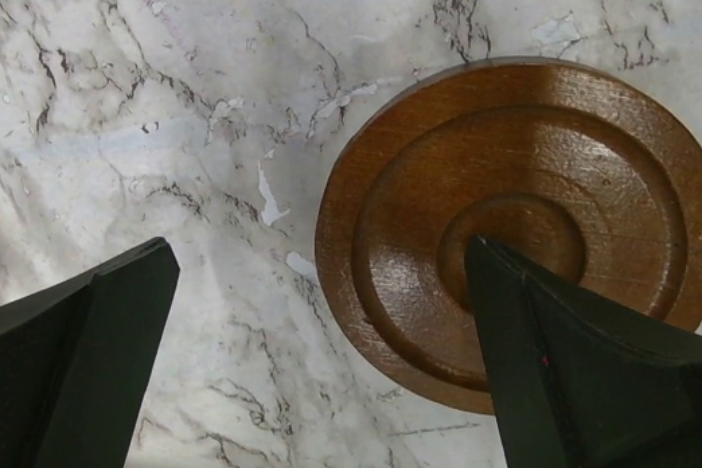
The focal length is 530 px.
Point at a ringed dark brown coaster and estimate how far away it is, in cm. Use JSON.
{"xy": [545, 156], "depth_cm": 13.7}
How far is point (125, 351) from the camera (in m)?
0.11
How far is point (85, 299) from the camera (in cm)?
9.8
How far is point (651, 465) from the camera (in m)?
0.07
